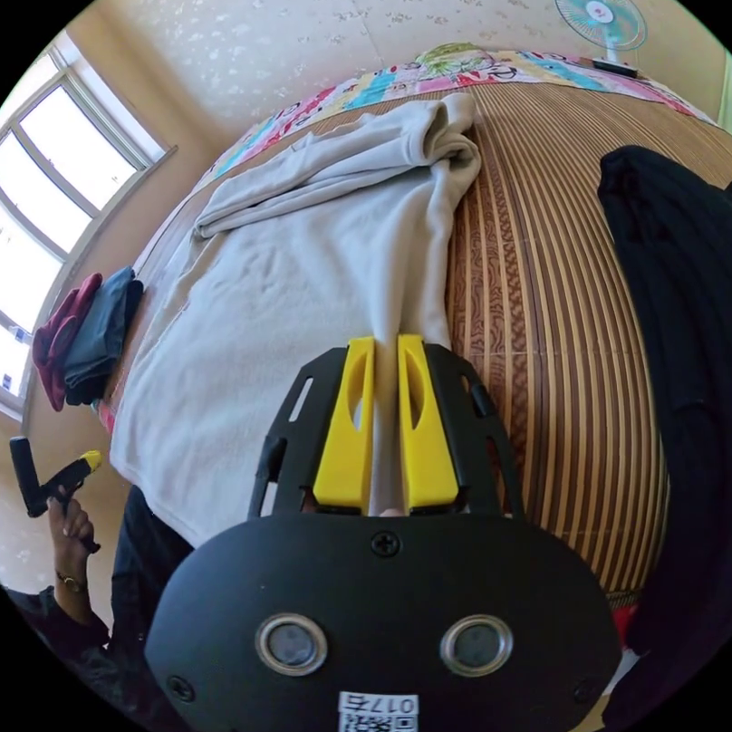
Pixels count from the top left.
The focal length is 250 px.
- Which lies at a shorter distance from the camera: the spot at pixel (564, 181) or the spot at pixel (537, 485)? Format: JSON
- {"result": "spot at pixel (537, 485)"}
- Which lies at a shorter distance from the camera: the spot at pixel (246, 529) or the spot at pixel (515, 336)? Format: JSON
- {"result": "spot at pixel (246, 529)"}
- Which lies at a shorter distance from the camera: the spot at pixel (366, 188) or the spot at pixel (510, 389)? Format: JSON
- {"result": "spot at pixel (510, 389)"}
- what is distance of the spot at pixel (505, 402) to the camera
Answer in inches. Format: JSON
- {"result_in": 4.9}
